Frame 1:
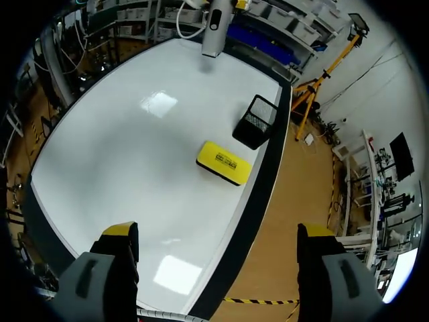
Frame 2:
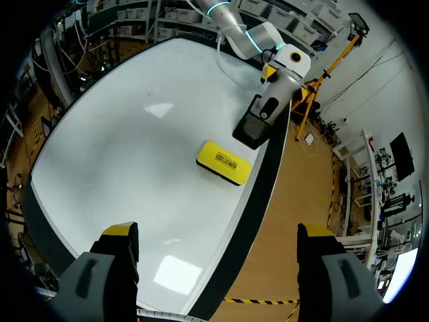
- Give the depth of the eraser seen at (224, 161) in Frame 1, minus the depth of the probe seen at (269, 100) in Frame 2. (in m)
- 0.060 m
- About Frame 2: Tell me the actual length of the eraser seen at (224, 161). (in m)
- ~0.112 m
